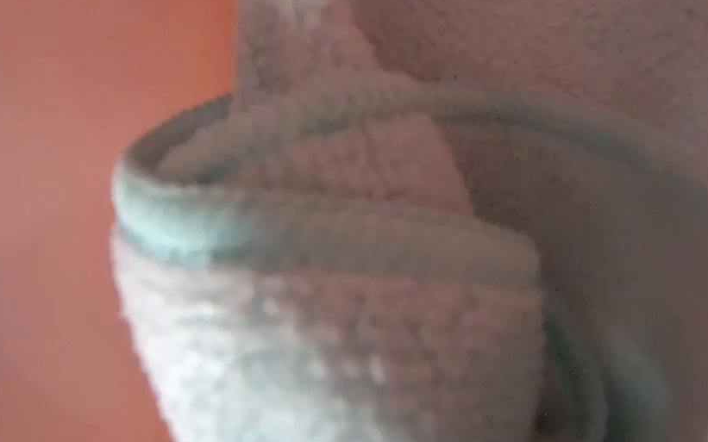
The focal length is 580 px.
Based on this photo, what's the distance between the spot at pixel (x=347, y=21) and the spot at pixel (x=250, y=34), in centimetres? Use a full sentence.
The Euclidean distance from the spot at pixel (x=347, y=21) to the spot at pixel (x=250, y=34) measures 1.5 cm.

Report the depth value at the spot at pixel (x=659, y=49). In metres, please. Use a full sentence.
From the viewpoint of this photo, the spot at pixel (x=659, y=49) is 0.087 m away.

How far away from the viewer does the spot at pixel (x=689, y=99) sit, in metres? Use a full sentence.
From the lens, the spot at pixel (x=689, y=99) is about 0.087 m away.

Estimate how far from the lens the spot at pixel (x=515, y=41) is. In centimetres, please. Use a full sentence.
From the viewpoint of this photo, the spot at pixel (x=515, y=41) is 9.0 cm away.

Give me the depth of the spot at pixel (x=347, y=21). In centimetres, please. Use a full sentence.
The z-distance from the camera to the spot at pixel (x=347, y=21) is 8.1 cm.

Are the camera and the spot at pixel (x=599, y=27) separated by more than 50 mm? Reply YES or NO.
YES.

